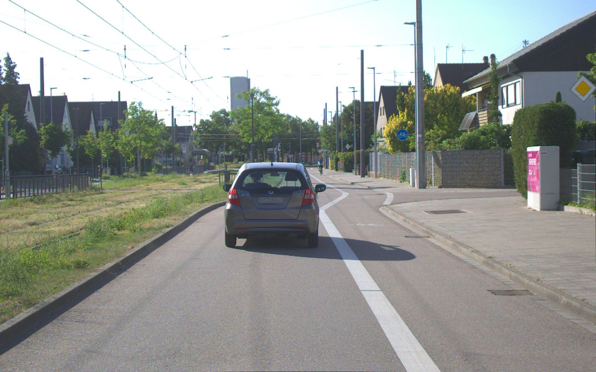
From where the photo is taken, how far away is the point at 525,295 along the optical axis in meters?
12.9

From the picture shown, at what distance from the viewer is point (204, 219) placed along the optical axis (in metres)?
27.2

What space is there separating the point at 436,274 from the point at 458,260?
2.29m

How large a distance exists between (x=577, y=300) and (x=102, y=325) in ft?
16.7

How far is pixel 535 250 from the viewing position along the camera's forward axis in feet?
56.2

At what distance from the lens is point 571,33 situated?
2130 inches

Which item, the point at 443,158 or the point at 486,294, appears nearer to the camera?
the point at 486,294

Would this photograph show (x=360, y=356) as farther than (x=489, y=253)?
No

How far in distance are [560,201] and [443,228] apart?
5622 mm

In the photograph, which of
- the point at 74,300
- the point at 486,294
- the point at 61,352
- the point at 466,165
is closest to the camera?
the point at 61,352

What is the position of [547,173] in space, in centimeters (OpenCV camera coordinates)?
(651, -23, 2752)

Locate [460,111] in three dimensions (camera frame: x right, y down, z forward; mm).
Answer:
(12303, -5242, 79621)

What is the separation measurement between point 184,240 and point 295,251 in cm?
322

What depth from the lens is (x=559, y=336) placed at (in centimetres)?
982

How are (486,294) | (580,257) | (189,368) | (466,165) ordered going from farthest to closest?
1. (466,165)
2. (580,257)
3. (486,294)
4. (189,368)

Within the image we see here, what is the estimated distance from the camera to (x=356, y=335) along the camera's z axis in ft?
32.5

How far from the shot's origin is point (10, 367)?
8.13m

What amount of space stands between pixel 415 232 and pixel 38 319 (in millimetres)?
14578

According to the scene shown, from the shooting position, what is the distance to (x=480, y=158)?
5179 centimetres

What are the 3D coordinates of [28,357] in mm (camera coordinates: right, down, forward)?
(-2166, 1416, 8619)

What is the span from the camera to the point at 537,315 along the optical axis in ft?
36.8

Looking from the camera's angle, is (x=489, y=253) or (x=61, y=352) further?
(x=489, y=253)

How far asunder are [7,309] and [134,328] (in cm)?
141
